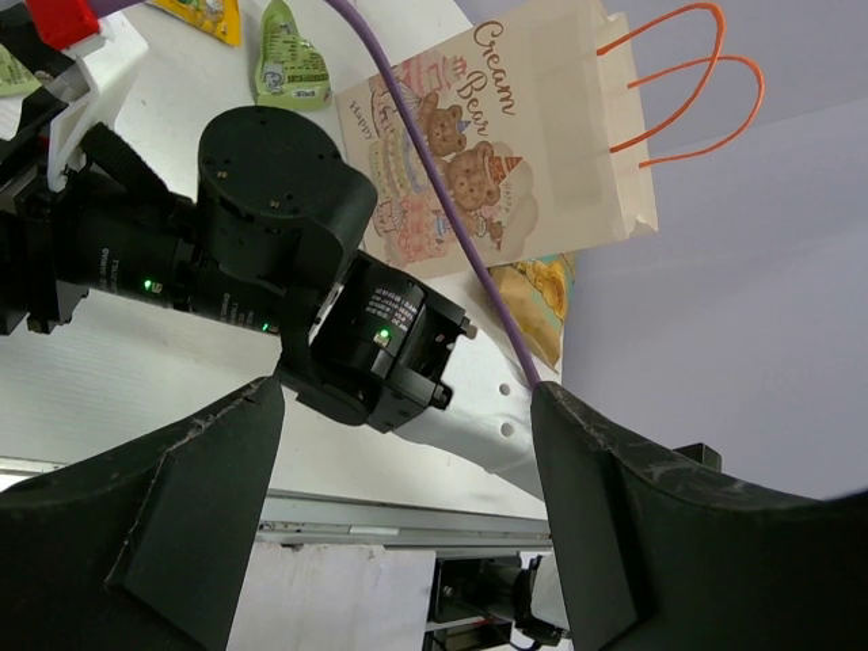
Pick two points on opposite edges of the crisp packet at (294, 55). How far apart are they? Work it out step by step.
Physical size ≈ 5.4 cm
Opposite edges: (261, 55), (320, 55)
Apparent size = 320 - 261 = 59 px
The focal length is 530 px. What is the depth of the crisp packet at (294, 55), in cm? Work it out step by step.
Distance from the camera = focal length * physical size / apparent size = 530 * 5.4 / 59 = 48.5 cm
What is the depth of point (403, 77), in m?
0.51
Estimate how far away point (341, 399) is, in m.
0.26
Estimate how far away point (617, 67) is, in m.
0.49
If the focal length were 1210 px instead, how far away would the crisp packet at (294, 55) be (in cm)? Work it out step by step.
Distance from the camera = focal length * physical size / apparent size = 1210 * 5.4 / 59 = 110.7 cm
